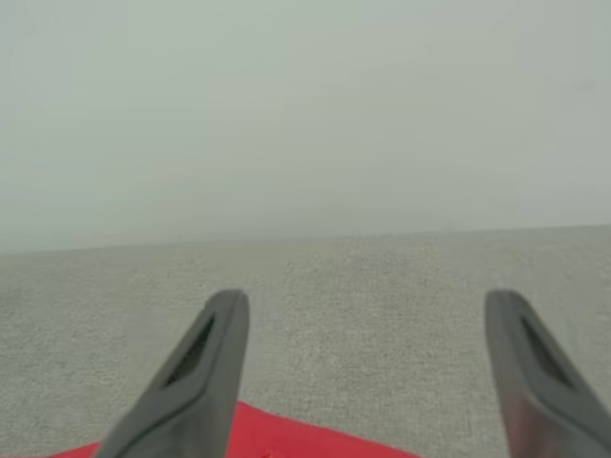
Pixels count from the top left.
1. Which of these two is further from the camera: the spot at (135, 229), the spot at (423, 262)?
The spot at (135, 229) is the more distant one.
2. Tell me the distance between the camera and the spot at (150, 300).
Somewhere near 47 centimetres.
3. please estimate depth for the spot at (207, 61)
It's 66 centimetres away.
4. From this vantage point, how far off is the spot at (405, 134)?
It's about 66 centimetres away.
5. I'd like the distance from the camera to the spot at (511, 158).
Roughly 65 centimetres.
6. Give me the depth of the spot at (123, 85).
I'd say 70 centimetres.
